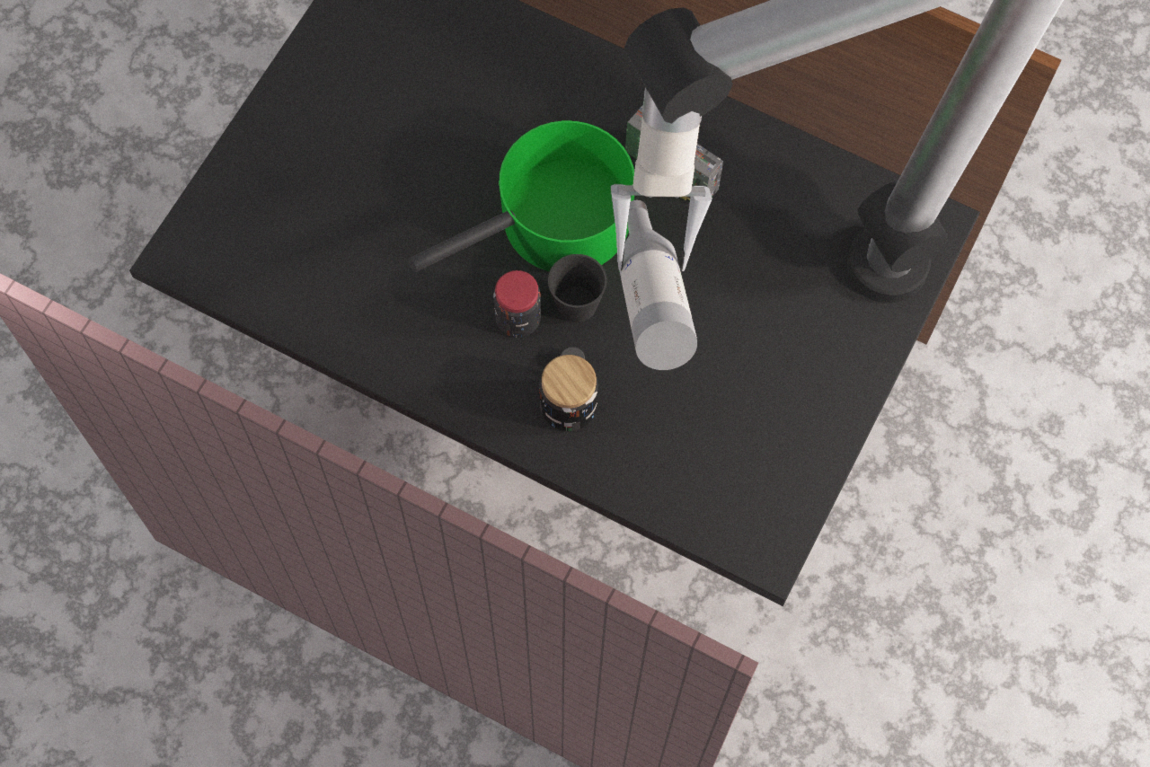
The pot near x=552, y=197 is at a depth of 2.8 metres.
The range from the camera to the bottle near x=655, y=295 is 2.3 metres.
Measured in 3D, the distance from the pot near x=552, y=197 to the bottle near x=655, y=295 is 0.6 metres.
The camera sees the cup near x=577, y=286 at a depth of 2.8 metres.
